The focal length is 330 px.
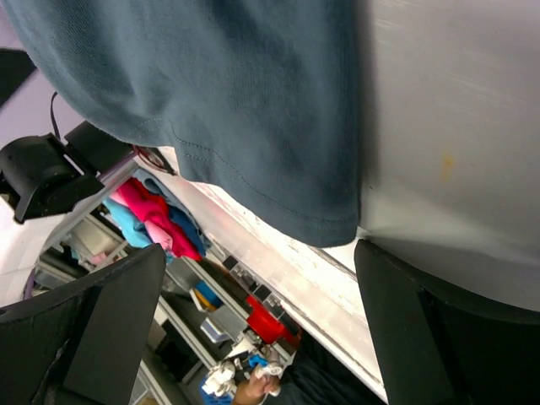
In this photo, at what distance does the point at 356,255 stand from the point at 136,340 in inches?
3.81

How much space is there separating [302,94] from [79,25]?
0.089 meters

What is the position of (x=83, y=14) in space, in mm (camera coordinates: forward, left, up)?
(115, 66, 66)

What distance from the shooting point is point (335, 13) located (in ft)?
0.221

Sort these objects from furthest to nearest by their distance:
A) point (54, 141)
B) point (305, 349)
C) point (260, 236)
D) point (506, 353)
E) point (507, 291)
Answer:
point (305, 349), point (54, 141), point (260, 236), point (507, 291), point (506, 353)

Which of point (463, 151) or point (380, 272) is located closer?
point (463, 151)

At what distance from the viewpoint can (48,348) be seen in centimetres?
7.2

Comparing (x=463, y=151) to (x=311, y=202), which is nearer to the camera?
(x=463, y=151)

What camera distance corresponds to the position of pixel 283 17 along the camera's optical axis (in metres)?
0.075

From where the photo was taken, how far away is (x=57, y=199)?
37.5cm

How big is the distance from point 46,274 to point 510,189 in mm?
2716

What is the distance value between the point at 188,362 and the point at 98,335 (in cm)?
236.9

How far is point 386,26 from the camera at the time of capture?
6.6 cm

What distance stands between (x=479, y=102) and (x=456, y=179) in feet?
0.078

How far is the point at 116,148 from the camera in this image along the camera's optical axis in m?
0.407

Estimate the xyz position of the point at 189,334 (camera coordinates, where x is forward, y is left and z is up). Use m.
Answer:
(2.065, 0.512, -0.805)

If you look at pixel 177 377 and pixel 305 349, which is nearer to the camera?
pixel 305 349

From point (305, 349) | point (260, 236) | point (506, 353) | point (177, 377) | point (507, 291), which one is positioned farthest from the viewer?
point (177, 377)

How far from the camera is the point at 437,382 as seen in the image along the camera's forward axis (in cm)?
7.8

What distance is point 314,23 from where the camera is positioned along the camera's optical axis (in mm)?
71

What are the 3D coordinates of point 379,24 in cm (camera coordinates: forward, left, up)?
(6.6, -2.2, 3.6)

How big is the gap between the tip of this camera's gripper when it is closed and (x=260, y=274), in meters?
0.503

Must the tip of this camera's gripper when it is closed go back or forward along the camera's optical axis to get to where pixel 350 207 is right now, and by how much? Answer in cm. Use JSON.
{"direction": "back", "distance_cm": 2.9}

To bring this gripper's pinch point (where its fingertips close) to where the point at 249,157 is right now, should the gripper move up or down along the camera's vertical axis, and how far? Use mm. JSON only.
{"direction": "up", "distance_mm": 37}

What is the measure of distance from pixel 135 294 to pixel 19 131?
25.42 inches

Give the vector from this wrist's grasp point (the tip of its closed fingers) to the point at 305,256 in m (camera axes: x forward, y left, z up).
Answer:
(0.094, -0.030, -0.018)

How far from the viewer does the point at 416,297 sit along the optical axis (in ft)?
0.289
